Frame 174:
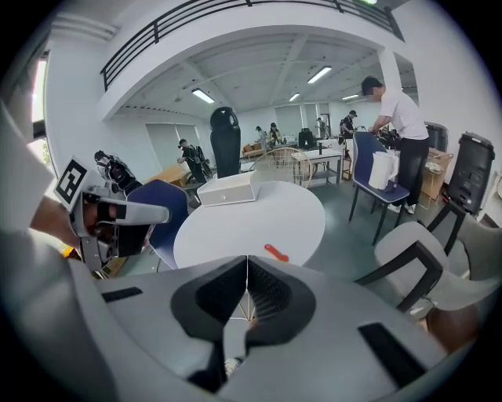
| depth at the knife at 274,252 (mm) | 232 |
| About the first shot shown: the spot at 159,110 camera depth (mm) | 2705 |
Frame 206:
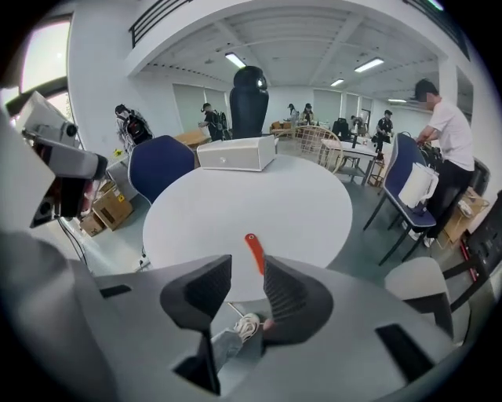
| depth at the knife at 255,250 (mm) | 143 |
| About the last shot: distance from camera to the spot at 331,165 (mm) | 1408 |
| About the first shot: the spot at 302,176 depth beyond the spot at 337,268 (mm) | 982 |
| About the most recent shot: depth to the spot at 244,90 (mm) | 544 |
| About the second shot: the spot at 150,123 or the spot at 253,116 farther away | spot at 150,123 |
